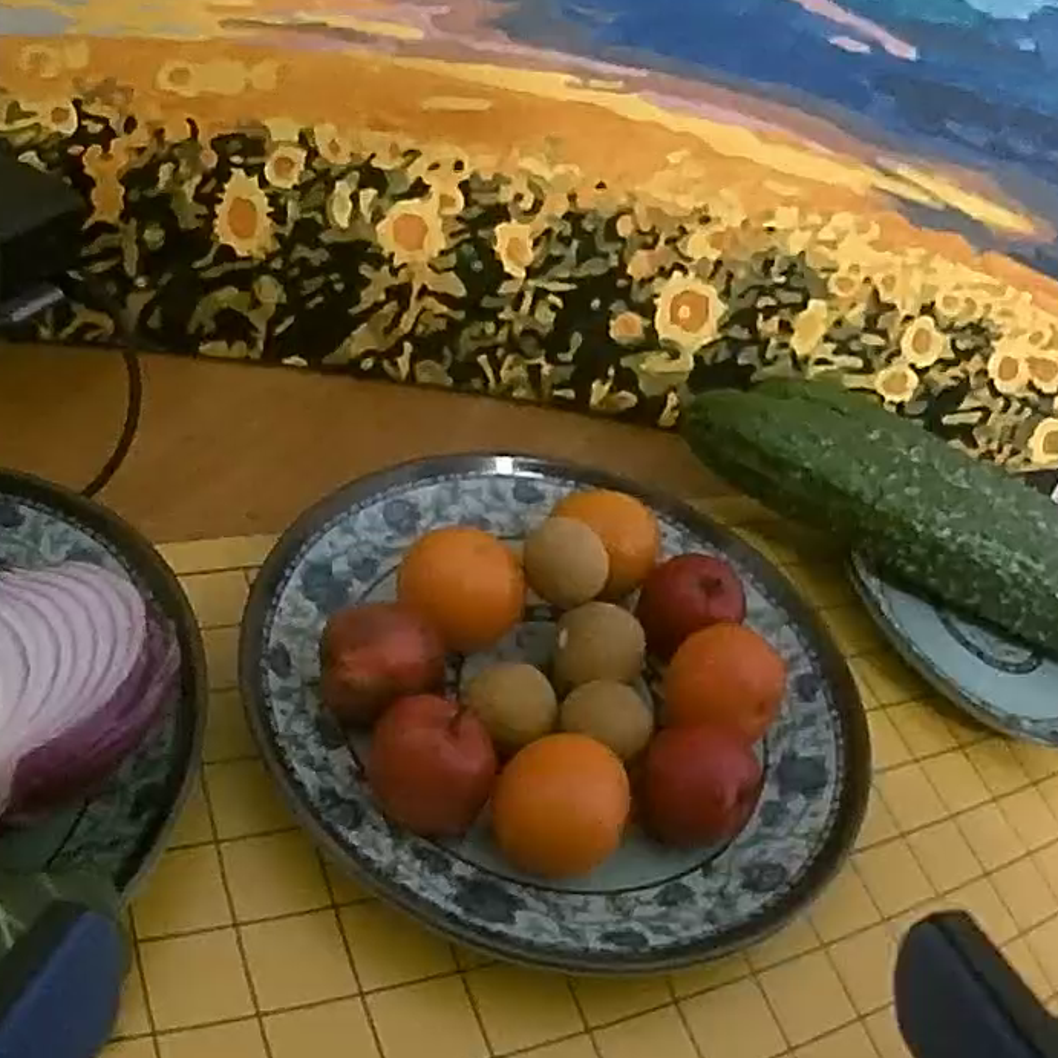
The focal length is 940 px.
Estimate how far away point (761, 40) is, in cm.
26.9
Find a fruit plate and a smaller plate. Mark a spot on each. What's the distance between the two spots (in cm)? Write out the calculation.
Fruit plate: pixel (648, 908), depth ~ 22.0 cm
Smaller plate: pixel (997, 680), depth ~ 31.7 cm
Offset in the image plane ~ 15.9 cm
Depth offset = 31.7 - 22.0 = 9.7 cm
Distance = sqrt(offset in the image plane**2 + depth offset**2) = sqrt(15.9**2 + 9.7**2) = 18.6 cm
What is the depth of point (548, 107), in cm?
29.0
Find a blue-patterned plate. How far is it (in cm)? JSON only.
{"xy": [112, 832], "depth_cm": 19.3}
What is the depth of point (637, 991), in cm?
21.4
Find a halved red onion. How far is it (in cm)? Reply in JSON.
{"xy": [78, 645], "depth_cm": 18.3}
